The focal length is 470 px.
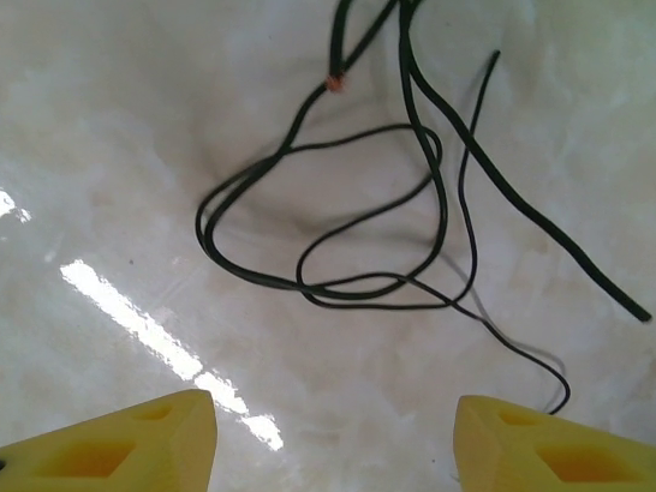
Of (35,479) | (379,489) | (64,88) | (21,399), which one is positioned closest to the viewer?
(35,479)

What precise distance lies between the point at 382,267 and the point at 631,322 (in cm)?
11.7

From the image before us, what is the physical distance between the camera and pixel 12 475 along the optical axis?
0.063 metres

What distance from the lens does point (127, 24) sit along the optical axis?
0.125m

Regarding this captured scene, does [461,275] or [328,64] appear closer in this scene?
[328,64]

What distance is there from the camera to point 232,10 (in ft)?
0.424

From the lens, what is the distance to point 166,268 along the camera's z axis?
0.148m

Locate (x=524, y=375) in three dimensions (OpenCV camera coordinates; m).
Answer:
(0.081, 0.053, 0.194)

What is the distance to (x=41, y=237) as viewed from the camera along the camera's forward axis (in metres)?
0.137

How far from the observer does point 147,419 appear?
7.9cm

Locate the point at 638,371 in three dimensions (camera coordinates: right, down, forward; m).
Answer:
(0.139, 0.056, 0.208)

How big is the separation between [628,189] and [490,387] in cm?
9.4

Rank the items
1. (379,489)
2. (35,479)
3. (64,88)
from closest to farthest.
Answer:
(35,479) → (64,88) → (379,489)

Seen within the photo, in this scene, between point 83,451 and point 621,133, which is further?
point 621,133

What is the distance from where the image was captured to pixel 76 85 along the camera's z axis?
0.416 feet

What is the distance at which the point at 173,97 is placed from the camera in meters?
0.133

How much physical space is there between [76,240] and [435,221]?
0.114 metres

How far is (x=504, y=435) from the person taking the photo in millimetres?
73

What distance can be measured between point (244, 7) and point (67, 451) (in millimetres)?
114

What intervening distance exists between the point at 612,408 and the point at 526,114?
0.472ft

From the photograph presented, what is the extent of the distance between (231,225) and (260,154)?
2.4 centimetres

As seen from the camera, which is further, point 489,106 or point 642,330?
point 642,330

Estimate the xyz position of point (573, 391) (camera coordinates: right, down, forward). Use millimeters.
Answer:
(107, 63, 203)
